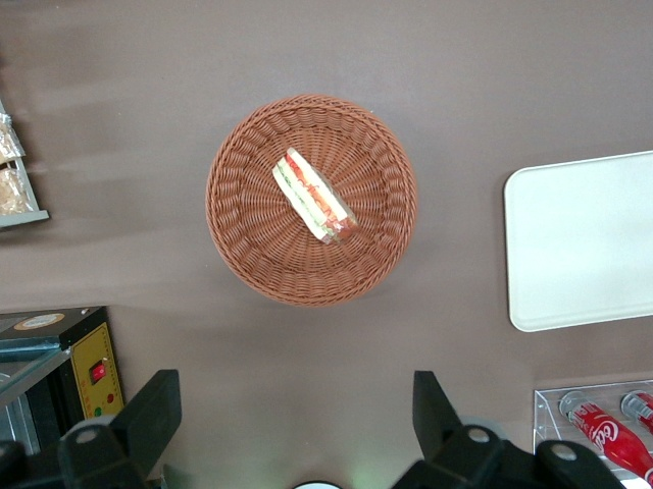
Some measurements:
further back: the tray at pixel (582, 245) or the sandwich at pixel (313, 196)	the tray
the spot at pixel (573, 40) distance to camera	56.5 cm
direct distance the spot at pixel (5, 181)–the sandwich at pixel (313, 196)	43.4 cm
the spot at pixel (71, 210) distance from lens	59.9 cm
the spot at pixel (71, 210) → the tray at pixel (582, 245) length	79.5 cm
